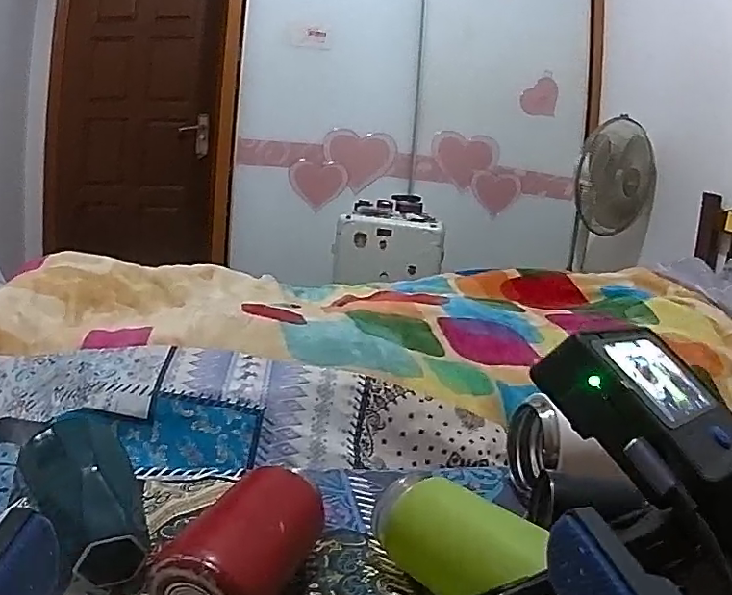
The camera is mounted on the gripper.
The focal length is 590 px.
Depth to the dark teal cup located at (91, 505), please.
Somewhere near 28.1 cm.
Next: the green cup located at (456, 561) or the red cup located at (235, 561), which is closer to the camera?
The red cup is closer.
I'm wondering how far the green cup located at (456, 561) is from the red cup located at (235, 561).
Roughly 11.7 cm.
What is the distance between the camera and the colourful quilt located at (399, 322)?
93.2 cm from the camera.
